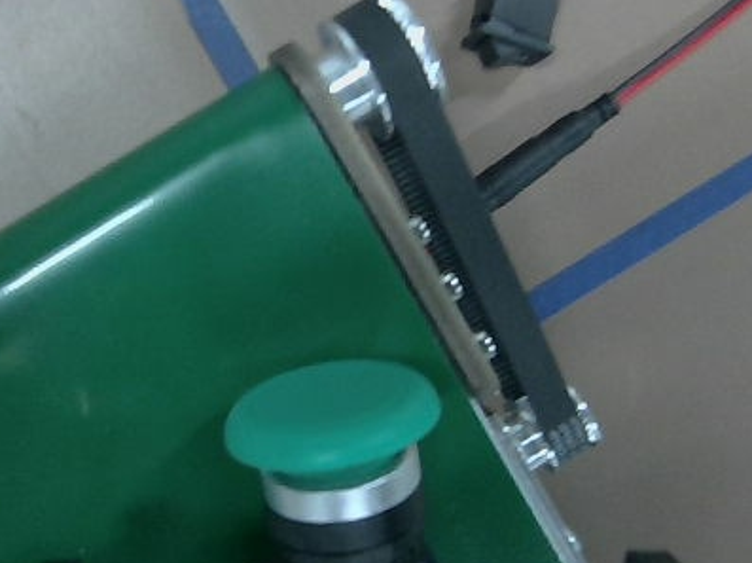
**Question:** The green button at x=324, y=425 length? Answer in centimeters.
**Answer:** 4.1 centimeters

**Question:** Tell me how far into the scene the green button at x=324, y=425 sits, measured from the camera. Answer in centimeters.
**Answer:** 16.7 centimeters

